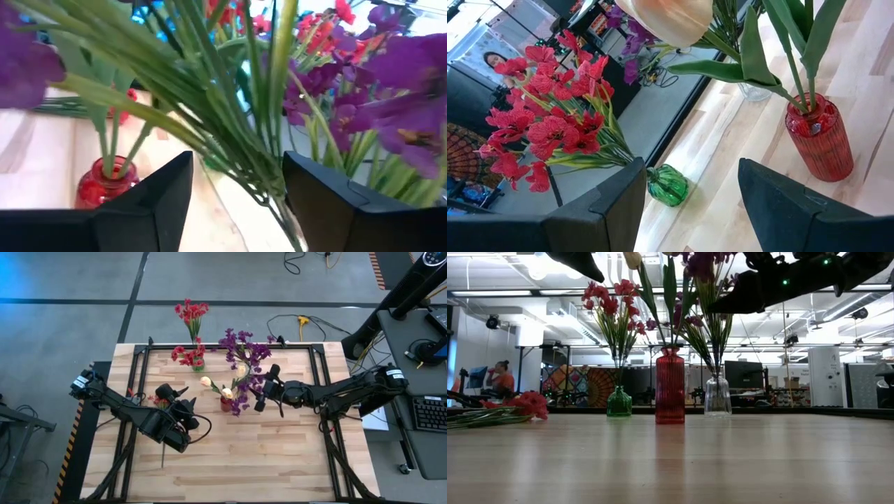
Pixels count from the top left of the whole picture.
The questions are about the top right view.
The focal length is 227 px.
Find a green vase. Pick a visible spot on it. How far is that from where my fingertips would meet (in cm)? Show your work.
Where the fingertips would meet: pixel (693, 167), depth ≈ 11.0 cm
Green vase: pixel (667, 184), depth ≈ 40.9 cm
Ahead = object depth - fingertip depth = 40.9 - 11.0 = 29.9 cm
Right of the fingertips ≈ -1.9 cm
Down from the fingertips ≈ 8.4 cm
Total distance = √(ahead² + right² + down²) = √(29.9² + (-1.9)² + 8.4²) = 31.1 cm
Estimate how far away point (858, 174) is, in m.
0.280
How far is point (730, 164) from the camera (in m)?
0.405
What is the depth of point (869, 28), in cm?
38.5
